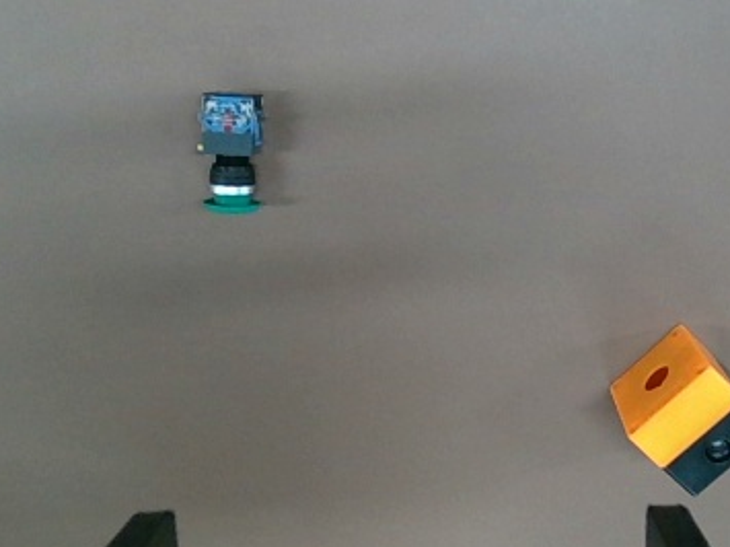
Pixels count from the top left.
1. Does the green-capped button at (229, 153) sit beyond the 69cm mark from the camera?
nope
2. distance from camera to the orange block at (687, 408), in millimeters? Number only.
490
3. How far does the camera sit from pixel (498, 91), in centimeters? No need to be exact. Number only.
52
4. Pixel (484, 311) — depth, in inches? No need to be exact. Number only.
22
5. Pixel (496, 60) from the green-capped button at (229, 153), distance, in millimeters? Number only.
184
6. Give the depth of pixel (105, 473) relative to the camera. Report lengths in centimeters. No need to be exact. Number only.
64
